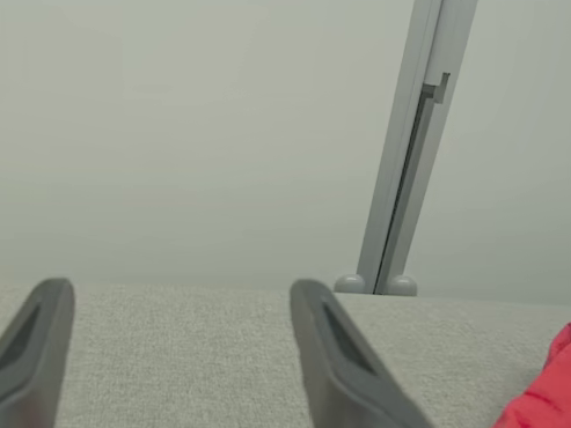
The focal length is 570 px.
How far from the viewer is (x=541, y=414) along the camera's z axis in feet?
0.953

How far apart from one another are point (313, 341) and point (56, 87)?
0.605m

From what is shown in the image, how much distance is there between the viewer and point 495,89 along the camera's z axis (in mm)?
693

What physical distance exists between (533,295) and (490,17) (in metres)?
0.370

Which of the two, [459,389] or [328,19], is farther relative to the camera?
[328,19]

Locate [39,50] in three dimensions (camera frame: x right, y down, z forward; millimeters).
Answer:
(-265, -179, 597)

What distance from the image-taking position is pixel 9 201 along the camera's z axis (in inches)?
25.65

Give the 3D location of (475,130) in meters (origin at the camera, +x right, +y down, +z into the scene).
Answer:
(0.218, -0.096, 0.709)

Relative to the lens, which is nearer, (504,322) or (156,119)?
(504,322)

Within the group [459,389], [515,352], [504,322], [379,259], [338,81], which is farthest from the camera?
[379,259]

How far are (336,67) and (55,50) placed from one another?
0.309m

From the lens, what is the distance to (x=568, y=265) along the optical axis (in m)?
0.796

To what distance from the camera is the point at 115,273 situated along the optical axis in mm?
706

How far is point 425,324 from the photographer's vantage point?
417 mm

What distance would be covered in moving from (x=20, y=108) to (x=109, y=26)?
138mm

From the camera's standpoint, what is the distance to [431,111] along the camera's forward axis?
0.698m

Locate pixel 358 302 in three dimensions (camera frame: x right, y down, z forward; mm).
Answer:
(56, 70, 449)

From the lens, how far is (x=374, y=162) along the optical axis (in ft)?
2.306

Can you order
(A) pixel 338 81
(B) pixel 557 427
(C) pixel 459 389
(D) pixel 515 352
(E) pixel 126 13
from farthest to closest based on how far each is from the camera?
(A) pixel 338 81 → (E) pixel 126 13 → (D) pixel 515 352 → (C) pixel 459 389 → (B) pixel 557 427

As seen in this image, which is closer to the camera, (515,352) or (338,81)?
(515,352)

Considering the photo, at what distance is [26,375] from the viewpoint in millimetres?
75

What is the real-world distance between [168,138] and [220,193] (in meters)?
0.092

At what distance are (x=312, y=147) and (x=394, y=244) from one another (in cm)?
17.6
